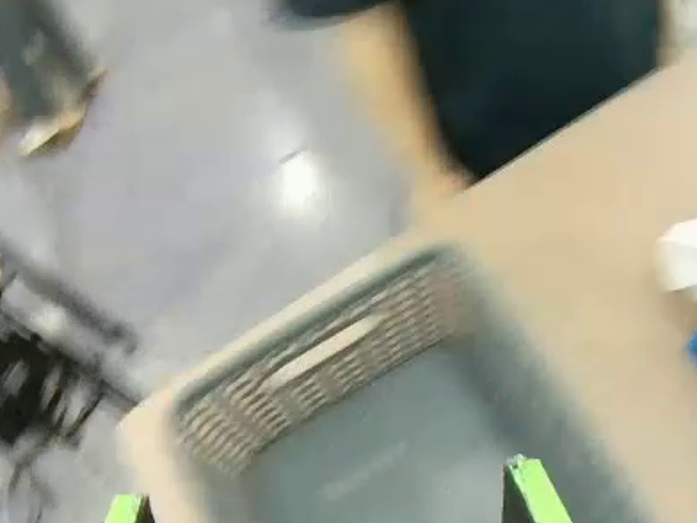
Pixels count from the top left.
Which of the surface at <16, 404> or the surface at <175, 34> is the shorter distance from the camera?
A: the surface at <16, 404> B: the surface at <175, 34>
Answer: A
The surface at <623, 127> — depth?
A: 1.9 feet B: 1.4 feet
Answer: A
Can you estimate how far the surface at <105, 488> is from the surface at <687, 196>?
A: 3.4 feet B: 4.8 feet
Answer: B
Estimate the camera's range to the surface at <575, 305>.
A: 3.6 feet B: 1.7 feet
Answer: B
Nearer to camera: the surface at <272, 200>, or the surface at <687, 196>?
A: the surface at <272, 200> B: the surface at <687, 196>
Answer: B
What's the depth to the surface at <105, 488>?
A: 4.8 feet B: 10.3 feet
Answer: A
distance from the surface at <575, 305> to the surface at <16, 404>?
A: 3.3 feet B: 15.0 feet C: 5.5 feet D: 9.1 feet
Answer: C
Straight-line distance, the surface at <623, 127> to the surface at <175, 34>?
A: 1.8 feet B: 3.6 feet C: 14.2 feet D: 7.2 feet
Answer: D
